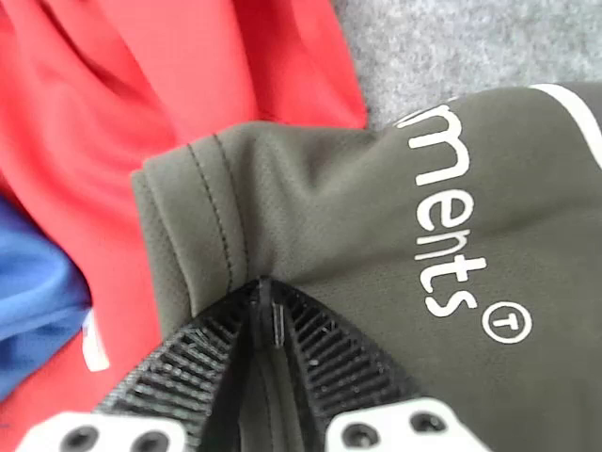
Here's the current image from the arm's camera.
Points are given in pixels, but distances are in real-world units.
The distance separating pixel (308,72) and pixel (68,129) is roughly 0.075 m.
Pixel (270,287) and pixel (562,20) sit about 0.121 m from each other.
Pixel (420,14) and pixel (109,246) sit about 0.119 m from each other.
